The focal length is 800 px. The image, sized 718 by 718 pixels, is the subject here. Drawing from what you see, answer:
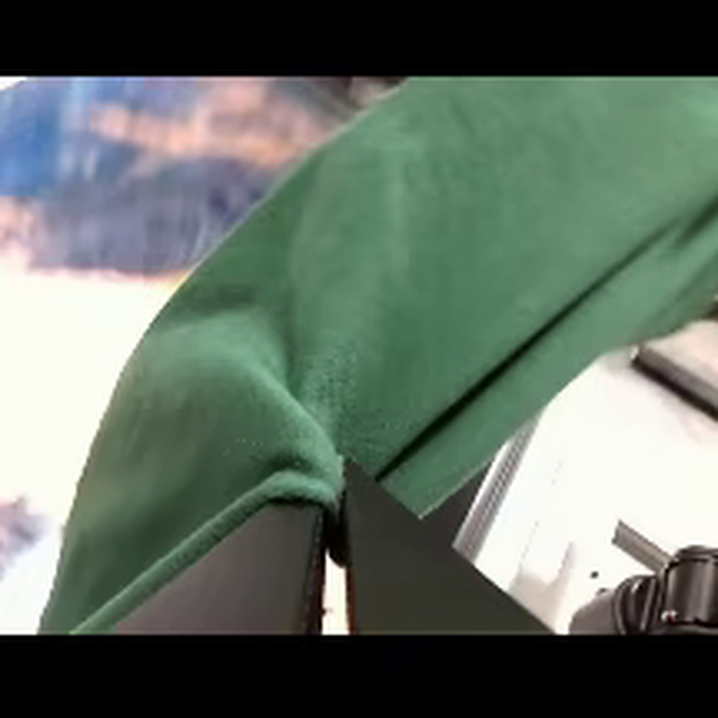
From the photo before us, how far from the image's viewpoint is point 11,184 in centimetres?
76.6

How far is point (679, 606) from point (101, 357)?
51.3 centimetres

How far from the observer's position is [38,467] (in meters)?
0.62

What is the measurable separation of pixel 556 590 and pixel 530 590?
3.2cm

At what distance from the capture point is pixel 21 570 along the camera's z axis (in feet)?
1.91

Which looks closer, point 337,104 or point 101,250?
point 101,250

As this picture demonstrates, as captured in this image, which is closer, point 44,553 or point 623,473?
point 44,553

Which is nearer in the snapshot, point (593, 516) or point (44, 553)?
point (44, 553)

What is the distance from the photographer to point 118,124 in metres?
0.87

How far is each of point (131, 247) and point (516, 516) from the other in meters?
0.46

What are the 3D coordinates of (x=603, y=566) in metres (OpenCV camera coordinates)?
(0.235, 0.201, 0.776)

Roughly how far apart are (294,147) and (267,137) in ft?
0.12

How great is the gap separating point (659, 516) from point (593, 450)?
96 millimetres

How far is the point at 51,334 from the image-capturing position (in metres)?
0.69

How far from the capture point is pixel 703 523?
2.920 ft

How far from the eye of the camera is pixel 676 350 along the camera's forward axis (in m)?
1.05

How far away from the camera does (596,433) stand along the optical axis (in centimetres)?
90.9

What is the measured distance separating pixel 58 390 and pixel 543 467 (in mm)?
491

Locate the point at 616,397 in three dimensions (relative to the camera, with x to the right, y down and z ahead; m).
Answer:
(0.306, 0.046, 0.959)

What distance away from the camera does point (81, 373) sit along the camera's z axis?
0.68m

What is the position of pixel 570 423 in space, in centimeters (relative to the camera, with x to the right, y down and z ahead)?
(23.5, 7.3, 89.9)
